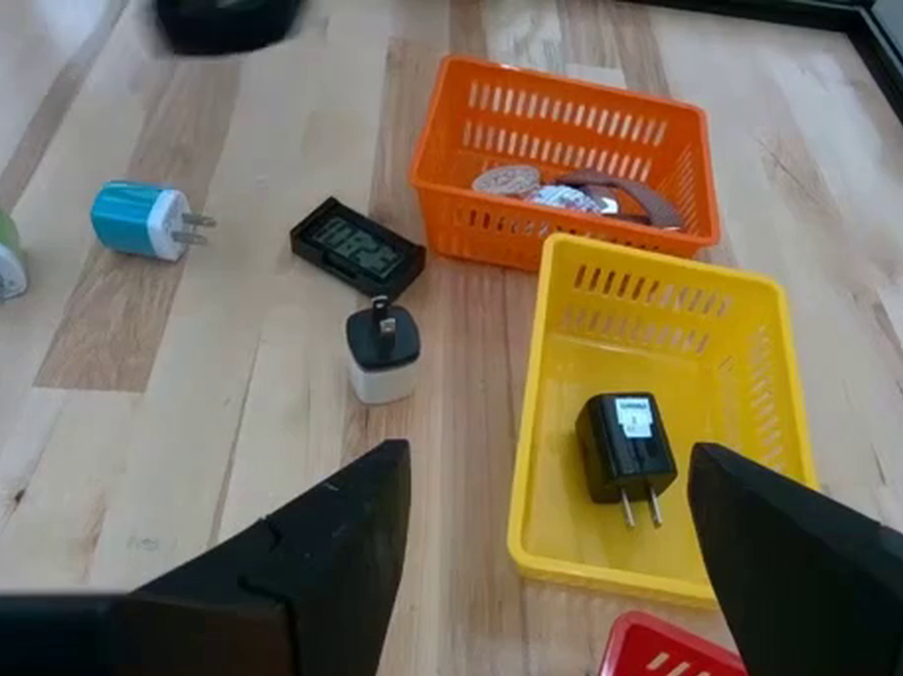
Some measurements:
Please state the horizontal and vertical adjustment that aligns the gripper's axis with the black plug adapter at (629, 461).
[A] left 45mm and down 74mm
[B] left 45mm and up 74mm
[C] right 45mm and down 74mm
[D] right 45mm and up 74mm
C
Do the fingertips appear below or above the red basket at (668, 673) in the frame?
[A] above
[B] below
A
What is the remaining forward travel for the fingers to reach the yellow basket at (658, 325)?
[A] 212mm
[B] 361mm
A
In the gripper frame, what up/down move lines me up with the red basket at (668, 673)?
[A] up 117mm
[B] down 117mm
B
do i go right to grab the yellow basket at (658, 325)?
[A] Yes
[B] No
A
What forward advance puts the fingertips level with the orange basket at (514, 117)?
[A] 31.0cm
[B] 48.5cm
A
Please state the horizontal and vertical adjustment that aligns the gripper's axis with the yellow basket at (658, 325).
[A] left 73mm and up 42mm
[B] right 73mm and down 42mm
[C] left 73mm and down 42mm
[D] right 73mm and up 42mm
B
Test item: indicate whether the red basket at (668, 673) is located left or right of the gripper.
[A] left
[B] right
B
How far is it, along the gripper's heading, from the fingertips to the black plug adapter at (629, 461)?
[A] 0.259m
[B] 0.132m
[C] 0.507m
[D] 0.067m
B
